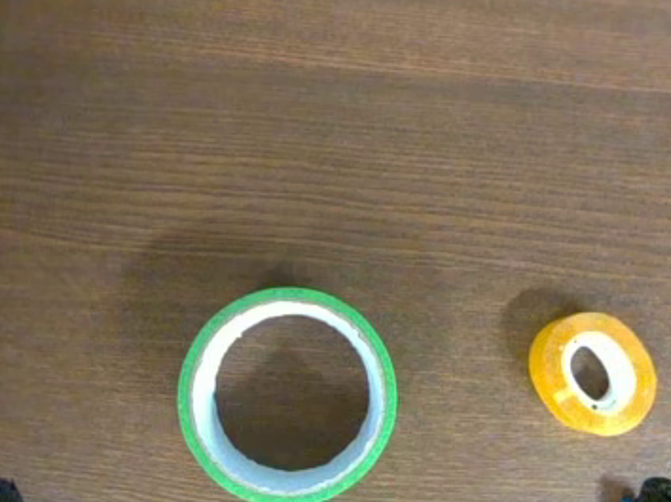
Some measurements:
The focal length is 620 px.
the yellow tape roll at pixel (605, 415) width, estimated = 5 centimetres
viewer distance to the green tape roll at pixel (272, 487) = 25 centimetres
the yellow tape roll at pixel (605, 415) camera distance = 29 centimetres
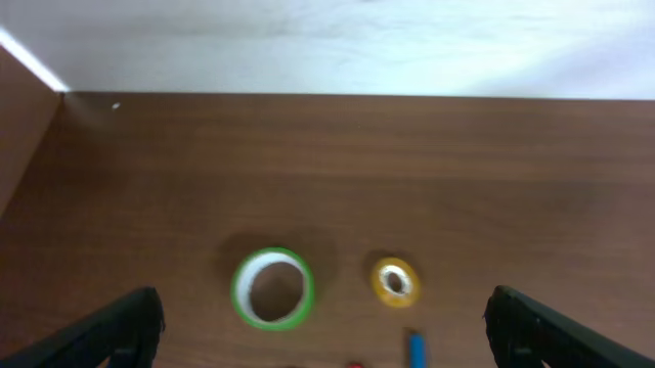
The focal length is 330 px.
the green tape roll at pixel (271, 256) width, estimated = 9 centimetres
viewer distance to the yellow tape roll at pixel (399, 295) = 40 centimetres
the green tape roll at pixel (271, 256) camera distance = 40 centimetres
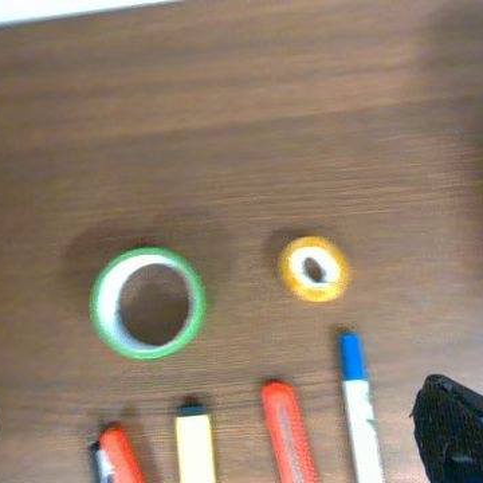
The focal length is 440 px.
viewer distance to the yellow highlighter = 37 centimetres
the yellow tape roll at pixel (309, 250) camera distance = 38 centimetres
